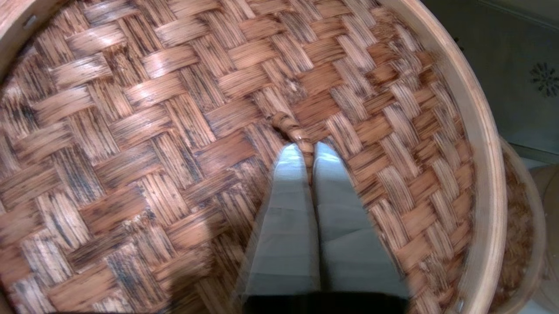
Measured from the camera, the spot at x=484, y=54 is 556 millimetres away.
The distance between the lens and the spot at x=536, y=63 is 579 millimetres.
Between the spot at x=542, y=121 and the spot at x=484, y=54, the distance is 182 millimetres.
In camera coordinates, the spot at x=542, y=121 has a depth of 564 millimetres.
